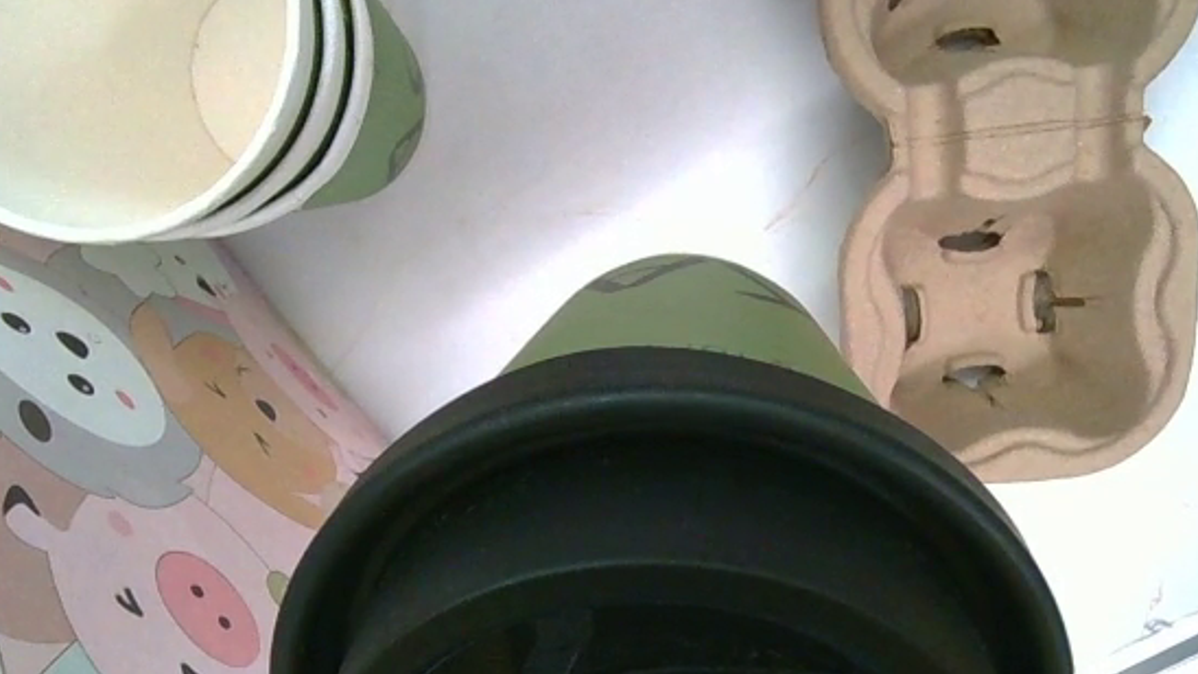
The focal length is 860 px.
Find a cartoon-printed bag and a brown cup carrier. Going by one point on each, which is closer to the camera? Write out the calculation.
Cartoon-printed bag: at (156, 447), depth ≈ 18.6 cm
Brown cup carrier: at (1019, 257), depth ≈ 29.4 cm
Compare the depths: 18.6 < 29.4
Answer: cartoon-printed bag
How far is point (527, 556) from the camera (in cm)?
7.1
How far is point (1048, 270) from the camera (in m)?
0.292
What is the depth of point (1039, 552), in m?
0.337
